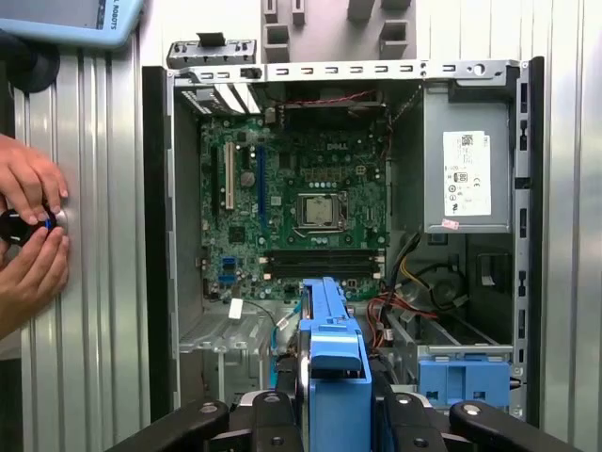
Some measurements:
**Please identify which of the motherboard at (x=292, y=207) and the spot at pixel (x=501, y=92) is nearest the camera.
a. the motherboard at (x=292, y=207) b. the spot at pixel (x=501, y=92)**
b

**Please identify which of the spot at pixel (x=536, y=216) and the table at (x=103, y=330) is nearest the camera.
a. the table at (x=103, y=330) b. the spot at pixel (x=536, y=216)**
b

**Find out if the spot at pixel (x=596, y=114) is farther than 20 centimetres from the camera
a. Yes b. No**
a

